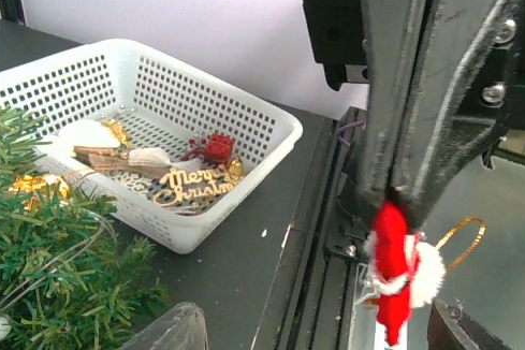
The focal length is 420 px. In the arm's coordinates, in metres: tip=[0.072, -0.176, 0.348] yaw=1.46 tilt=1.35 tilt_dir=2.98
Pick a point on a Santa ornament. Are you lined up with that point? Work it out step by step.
Santa ornament: pixel (400, 268)
Where the gripper would land if lowered vertically: below the picture
Offset right in the picture ~ 0.017 m
Offset up in the picture ~ 0.011 m
Picture right, in the arm's axes = (cos(yaw), sin(yaw)) = (cos(1.46), sin(1.46)) = (0.111, 0.994)
Picture up, in the arm's axes = (-sin(yaw), cos(yaw)) = (-0.994, 0.111)
Move = offset right * picture right + offset up * picture up = 0.017 * (0.111, 0.994) + 0.011 * (-0.994, 0.111) = (-0.009, 0.018) m
Goal = tip + move = (0.072, -0.176) + (-0.009, 0.018) = (0.063, -0.158) m
Length of the move = sqrt((-0.009)**2 + 0.018**2) = 0.02012 m
Lined up (within 0.02 m)? 0.02012 >= 0.02, so no
